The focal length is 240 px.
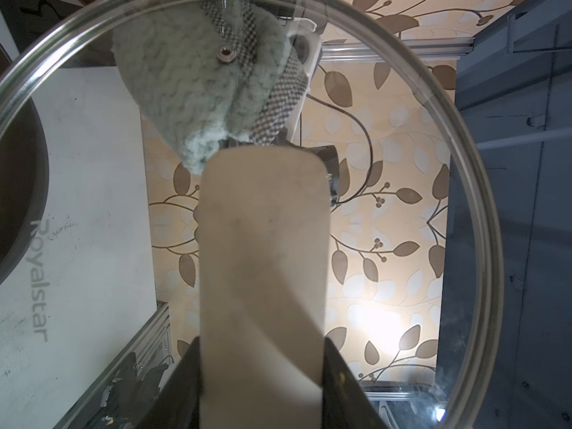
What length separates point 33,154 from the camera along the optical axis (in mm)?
262

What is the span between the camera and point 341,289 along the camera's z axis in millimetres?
815

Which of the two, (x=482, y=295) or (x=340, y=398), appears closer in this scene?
(x=340, y=398)

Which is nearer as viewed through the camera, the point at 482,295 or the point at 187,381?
the point at 187,381

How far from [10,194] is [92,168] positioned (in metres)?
0.239

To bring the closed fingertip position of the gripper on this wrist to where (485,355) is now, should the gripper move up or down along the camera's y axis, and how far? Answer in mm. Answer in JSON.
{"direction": "down", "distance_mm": 24}

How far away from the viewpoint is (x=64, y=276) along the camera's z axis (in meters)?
0.387

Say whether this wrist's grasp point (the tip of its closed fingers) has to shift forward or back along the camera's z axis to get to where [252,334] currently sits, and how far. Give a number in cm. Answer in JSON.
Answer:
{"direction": "back", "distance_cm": 1.9}

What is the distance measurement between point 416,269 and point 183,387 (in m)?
0.887

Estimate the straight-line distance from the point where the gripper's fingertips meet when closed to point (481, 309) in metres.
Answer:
0.136

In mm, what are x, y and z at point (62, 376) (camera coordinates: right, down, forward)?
(-391, 265, 382)

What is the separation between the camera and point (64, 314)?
38.8 cm

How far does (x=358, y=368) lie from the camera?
0.864 m

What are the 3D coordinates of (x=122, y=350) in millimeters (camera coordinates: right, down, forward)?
(-401, 311, 548)

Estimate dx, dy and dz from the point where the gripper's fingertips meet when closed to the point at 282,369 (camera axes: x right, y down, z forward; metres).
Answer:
(0.008, -0.003, -0.017)

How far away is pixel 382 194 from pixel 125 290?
2.531 feet

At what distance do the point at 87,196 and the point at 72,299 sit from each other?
0.184 m

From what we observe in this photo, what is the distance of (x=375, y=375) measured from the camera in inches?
34.31

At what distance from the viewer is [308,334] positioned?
0.079 metres

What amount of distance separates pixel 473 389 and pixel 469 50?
87.4cm

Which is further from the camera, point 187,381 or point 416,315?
point 416,315

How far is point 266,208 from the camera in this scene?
7.4 centimetres

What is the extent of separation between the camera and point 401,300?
0.834 m

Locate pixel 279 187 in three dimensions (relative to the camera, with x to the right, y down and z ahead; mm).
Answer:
(-2, -8, 75)

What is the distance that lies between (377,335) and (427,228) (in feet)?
1.217

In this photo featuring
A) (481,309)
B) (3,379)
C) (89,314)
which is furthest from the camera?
(89,314)

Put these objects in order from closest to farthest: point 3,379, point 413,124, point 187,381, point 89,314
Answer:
1. point 187,381
2. point 3,379
3. point 89,314
4. point 413,124
